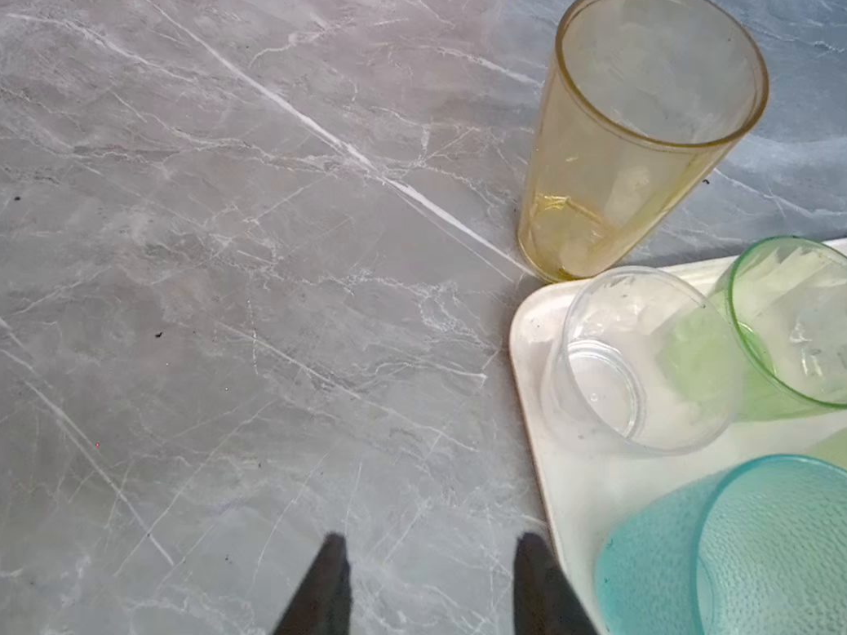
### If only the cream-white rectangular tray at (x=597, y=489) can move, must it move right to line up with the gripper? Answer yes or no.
No.

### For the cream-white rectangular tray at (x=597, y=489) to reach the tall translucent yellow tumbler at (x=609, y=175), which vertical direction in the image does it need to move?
Up.

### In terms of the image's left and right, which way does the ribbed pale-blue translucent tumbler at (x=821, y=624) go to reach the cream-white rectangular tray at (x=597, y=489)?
Left.

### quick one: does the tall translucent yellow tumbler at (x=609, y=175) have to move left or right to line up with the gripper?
Left.

